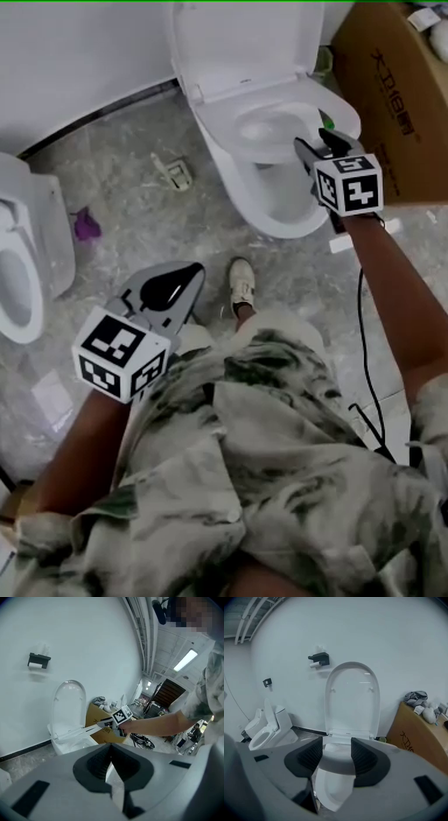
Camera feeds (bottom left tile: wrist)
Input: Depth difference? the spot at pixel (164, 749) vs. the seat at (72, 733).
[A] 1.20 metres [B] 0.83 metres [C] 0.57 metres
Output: A
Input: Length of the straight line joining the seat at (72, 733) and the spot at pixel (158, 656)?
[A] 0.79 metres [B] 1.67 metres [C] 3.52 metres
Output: C
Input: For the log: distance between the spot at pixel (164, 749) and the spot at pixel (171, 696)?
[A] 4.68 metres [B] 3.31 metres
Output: B
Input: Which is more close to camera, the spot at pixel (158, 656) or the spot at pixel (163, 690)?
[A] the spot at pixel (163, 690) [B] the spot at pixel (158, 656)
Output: B
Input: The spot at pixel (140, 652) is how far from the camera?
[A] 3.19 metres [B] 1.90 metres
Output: B
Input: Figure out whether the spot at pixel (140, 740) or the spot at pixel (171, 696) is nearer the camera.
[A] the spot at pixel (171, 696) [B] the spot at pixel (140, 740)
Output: B
